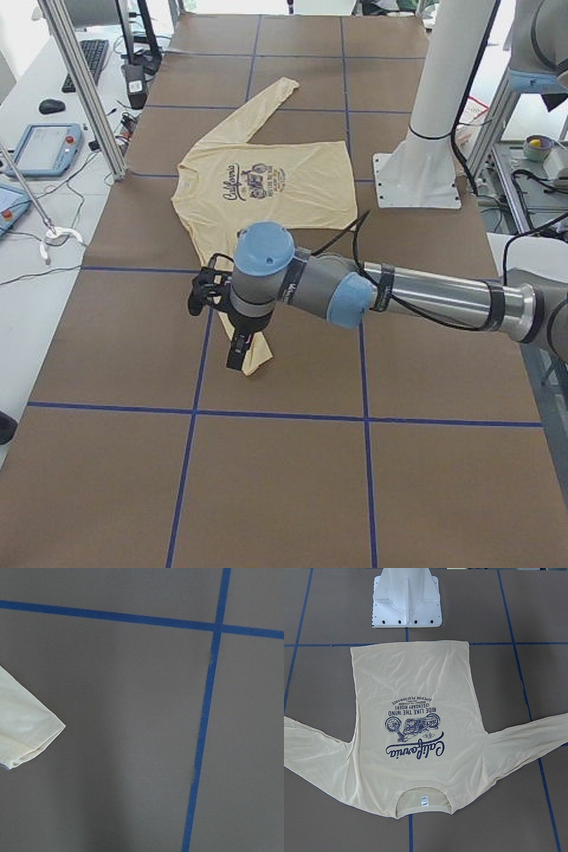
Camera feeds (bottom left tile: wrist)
camera to pixel [270, 609] distance pls
Reply in plain English. The camera sees pixel [270, 609] at a depth of 33.9 centimeters.
Estimate depth: the cuffs at [24, 739]. Reply in plain English. The camera's distance to the cuffs at [24, 739] comes out to 35.3 centimeters.
What distance is pixel [113, 747] from the camera at? Reply in plain English. The camera sees pixel [113, 747] at a depth of 36.1 centimeters.
What's the distance to pixel [135, 815] from the camera position? Reply in plain English. The estimated depth of pixel [135, 815] from the camera is 37.3 centimeters.
does pixel [273, 782] sit further than 30 centimeters away from the lens Yes.
How much distance separates the camera from pixel [36, 774]? Reply in plain English. Pixel [36, 774] lies at roughly 36.5 centimeters from the camera.
